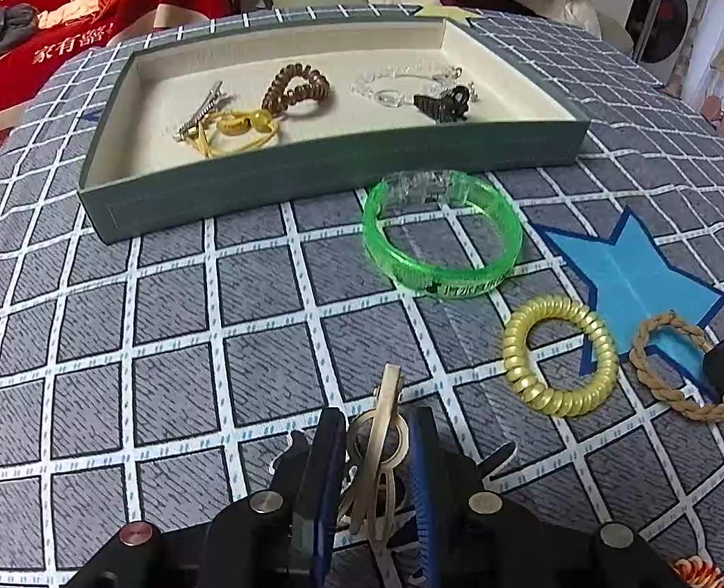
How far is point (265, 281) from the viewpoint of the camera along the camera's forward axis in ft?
0.589

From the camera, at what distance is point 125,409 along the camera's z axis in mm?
140

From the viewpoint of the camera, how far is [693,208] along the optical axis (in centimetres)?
24.0

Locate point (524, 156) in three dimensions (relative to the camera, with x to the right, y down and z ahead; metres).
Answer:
(0.096, -0.083, 0.234)

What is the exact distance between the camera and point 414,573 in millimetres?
111

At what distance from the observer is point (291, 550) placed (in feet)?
0.219

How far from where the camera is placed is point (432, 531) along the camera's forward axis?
0.069 metres

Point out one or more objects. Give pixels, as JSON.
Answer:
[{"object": "coil tie", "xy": [558, 357]}, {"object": "bangle", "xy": [443, 246]}]

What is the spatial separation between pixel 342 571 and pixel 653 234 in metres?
0.245

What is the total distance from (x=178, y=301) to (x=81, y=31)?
1.084 metres

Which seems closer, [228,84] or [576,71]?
[228,84]

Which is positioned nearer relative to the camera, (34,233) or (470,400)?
(470,400)

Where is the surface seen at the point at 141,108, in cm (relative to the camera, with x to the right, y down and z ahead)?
(-16.9, -14.3, 27.5)

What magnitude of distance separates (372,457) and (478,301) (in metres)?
0.089

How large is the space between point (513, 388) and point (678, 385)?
8.7 cm

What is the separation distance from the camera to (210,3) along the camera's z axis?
0.746m

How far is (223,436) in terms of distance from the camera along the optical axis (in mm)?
137

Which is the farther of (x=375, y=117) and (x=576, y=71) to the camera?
(x=576, y=71)
